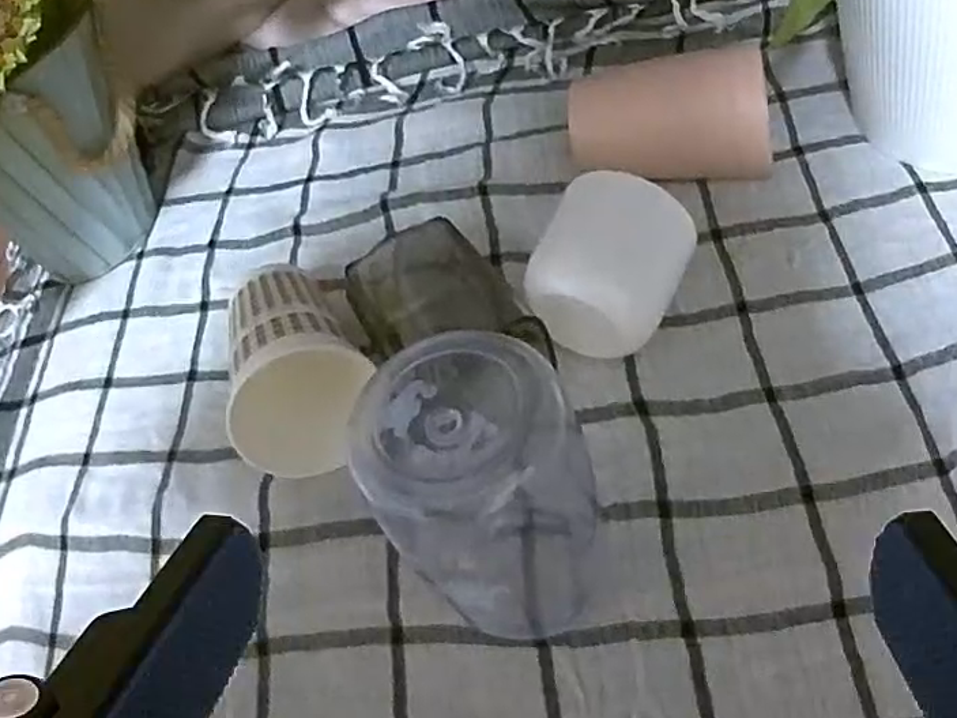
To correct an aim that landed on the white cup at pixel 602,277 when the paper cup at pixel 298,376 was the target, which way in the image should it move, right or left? Left
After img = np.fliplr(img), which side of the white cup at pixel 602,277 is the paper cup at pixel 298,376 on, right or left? Right
